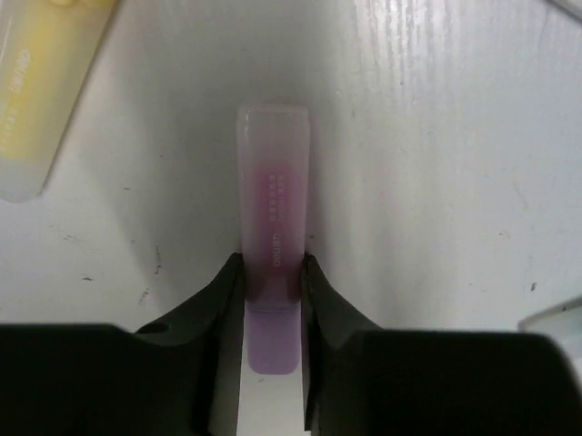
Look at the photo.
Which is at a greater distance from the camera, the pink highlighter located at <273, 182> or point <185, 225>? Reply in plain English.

Comparing how far the pink highlighter located at <273, 182> and point <185, 225> are from the camera, the farther is point <185, 225>.

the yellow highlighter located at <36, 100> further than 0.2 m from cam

no

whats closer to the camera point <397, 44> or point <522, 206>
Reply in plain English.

Point <397, 44> and point <522, 206> differ in depth, and the closer of them is point <397, 44>.

